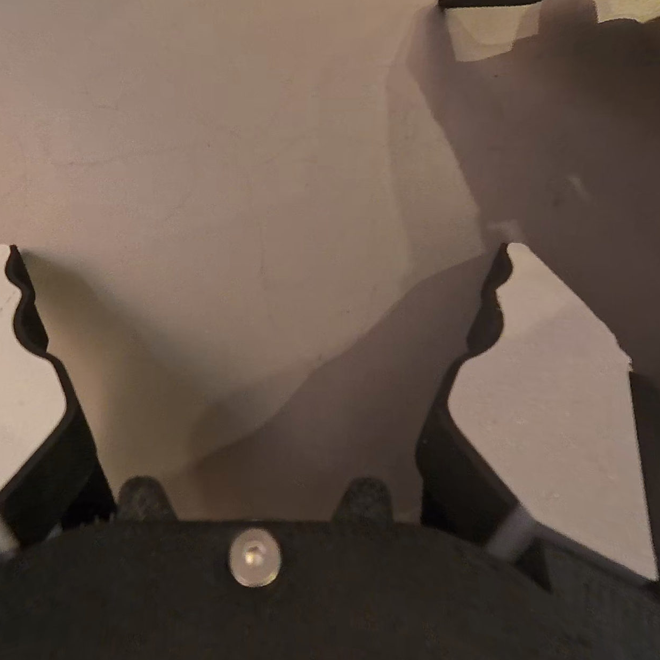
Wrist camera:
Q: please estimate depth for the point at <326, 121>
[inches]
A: 5.0 inches
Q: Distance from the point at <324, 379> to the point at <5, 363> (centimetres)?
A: 8.6 centimetres
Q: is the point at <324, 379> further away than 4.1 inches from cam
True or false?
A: true
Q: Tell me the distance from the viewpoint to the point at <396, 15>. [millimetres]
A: 128 millimetres
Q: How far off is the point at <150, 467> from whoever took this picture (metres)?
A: 0.130 metres
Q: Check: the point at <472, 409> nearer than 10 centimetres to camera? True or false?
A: true
